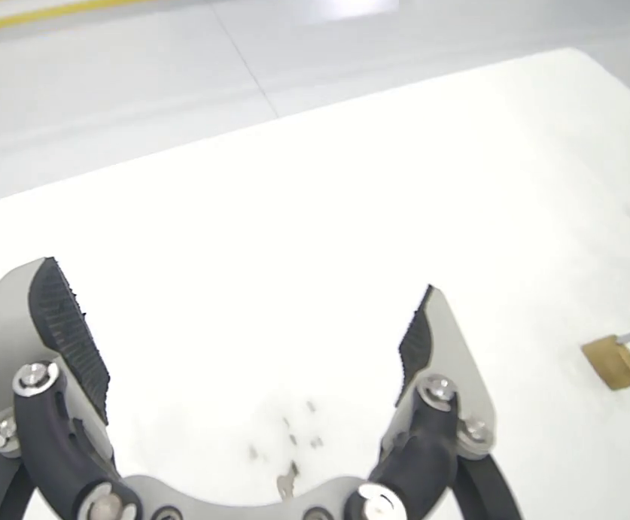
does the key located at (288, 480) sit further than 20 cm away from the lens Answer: yes
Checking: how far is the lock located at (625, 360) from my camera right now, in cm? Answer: I'd say 32.5 cm.
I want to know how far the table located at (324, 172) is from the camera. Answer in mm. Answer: Roughly 413 mm.
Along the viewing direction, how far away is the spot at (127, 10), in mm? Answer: Close to 1547 mm.
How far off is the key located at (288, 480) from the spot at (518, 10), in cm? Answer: About 262.7 cm.
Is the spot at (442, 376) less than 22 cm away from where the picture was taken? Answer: yes
